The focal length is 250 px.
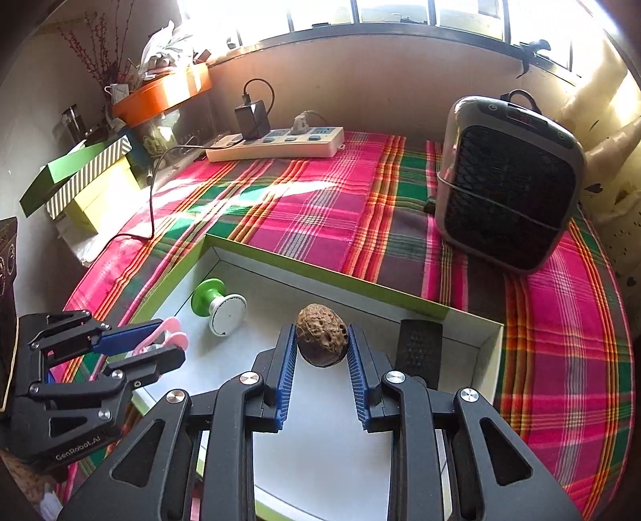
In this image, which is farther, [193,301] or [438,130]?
[438,130]

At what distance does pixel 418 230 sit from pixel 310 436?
195mm

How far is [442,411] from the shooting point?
6.2 cm

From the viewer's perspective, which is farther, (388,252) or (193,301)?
(388,252)

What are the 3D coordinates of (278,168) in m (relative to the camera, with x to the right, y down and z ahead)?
(-0.059, -0.148, 0.338)

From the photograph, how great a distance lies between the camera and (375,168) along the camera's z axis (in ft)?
0.996

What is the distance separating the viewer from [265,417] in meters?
0.064

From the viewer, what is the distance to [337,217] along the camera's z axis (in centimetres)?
24.5

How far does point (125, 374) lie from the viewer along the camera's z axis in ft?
0.311

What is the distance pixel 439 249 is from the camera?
20.0 centimetres

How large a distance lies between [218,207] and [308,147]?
0.157 metres

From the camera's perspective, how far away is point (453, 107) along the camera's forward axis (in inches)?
5.25

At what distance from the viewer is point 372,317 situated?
0.551ft

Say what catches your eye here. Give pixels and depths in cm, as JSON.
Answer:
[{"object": "white power strip", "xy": [277, 144], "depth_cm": 34.8}, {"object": "brown walnut", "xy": [321, 340], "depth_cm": 10.4}, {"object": "grey fan heater", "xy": [507, 184], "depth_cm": 12.6}, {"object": "shallow box", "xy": [281, 261], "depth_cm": 17.5}]

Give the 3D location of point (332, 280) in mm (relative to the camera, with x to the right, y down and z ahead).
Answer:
(9, 8, 162)

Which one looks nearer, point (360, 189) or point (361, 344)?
point (361, 344)

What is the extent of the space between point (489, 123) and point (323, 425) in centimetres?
21.7

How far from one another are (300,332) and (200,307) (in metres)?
0.099
